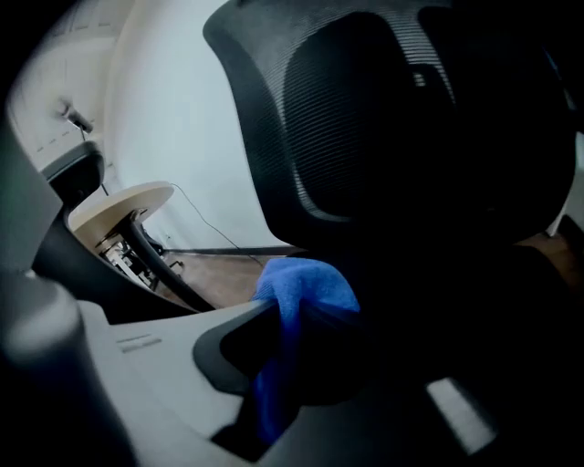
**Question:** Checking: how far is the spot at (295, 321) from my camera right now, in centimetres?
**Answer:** 9.1 cm

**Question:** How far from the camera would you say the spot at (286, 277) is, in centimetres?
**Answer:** 10.1 cm

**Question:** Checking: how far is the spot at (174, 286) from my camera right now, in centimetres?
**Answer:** 46.0 cm

